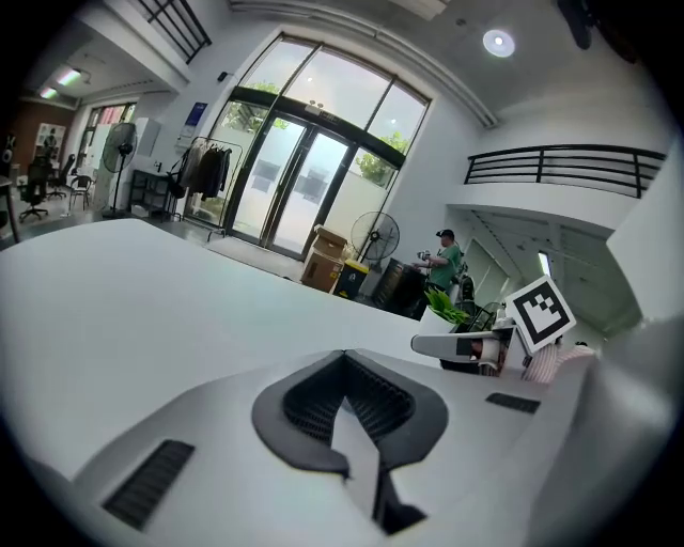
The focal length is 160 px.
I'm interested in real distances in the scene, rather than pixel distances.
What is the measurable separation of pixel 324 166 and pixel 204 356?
121.71 inches

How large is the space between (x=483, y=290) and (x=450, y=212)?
302.6 centimetres

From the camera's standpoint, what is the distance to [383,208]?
2.844 m

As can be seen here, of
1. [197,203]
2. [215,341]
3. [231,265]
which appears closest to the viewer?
[215,341]

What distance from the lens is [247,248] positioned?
2.506 metres

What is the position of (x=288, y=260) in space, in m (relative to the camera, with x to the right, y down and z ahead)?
(-0.981, -0.233, 2.835)

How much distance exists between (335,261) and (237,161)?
90.86 inches

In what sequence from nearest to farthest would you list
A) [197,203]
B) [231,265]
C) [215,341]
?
1. [215,341]
2. [231,265]
3. [197,203]

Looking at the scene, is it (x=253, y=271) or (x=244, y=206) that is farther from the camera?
(x=244, y=206)

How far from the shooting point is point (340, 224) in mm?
2939

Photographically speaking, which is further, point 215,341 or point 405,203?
point 405,203

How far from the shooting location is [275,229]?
275.6cm

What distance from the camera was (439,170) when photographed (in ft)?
8.379

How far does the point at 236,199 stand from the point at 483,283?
21.436 feet

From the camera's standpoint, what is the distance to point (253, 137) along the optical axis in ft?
6.840

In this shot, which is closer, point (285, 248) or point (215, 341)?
point (215, 341)

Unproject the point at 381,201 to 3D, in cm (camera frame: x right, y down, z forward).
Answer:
(74.5, -137.8, 290.7)

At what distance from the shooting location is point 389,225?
276.4cm

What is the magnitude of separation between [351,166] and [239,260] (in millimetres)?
2429

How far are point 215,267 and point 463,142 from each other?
14.763 feet

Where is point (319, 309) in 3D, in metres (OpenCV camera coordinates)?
(-0.058, 0.092, 0.399)

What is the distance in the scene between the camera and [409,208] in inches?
107.87

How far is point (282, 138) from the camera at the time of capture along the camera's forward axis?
2.223 metres
